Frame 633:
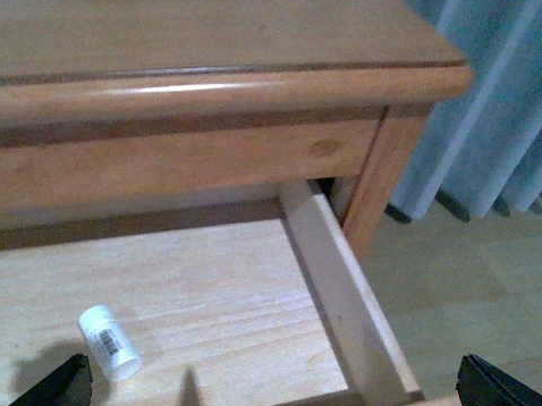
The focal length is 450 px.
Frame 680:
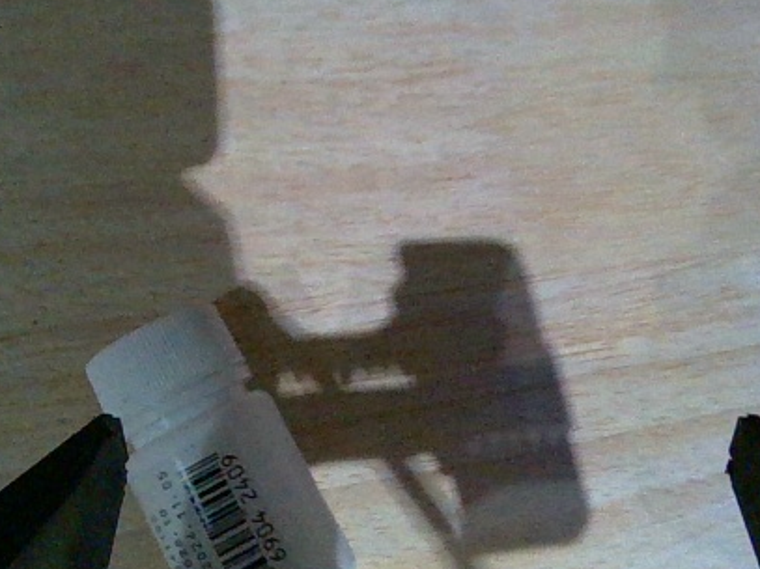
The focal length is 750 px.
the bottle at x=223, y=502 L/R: left
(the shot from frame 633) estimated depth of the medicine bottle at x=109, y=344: 0.336 metres
